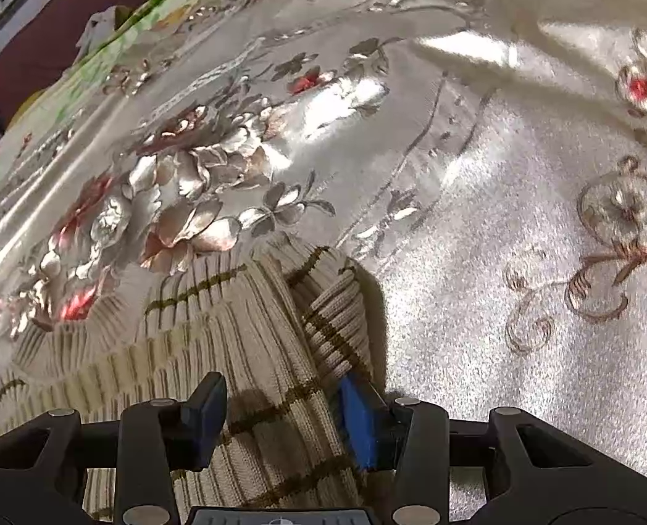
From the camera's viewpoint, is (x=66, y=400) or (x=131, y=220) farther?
(x=131, y=220)

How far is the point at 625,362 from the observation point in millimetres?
123

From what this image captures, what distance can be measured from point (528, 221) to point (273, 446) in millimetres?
123

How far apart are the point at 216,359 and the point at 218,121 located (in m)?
0.242

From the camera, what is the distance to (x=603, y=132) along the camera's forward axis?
16.7 cm

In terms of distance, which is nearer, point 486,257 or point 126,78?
point 486,257

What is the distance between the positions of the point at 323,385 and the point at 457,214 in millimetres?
92

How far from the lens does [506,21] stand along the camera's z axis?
24.1 centimetres

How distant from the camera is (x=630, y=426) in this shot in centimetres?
11.2

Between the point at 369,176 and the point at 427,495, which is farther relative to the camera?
the point at 369,176

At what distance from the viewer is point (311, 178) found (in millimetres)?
259

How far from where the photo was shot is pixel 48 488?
2.16 inches

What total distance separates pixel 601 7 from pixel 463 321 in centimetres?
22.8

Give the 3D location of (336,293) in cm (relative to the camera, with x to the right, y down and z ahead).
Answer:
(0.5, 1.2, 17.5)

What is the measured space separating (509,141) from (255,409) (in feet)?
0.492

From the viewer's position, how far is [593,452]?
69mm

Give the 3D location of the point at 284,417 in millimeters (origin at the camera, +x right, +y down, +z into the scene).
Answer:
(-12, 49, 139)

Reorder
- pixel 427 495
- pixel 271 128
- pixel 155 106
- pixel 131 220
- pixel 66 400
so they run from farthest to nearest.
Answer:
1. pixel 155 106
2. pixel 131 220
3. pixel 271 128
4. pixel 66 400
5. pixel 427 495

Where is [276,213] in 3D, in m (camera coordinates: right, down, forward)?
(-0.026, -0.027, 0.256)

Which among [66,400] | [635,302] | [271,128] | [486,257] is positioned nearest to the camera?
[635,302]

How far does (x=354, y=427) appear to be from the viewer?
4.38 inches

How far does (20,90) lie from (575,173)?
2388 mm

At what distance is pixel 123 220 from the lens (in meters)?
0.349
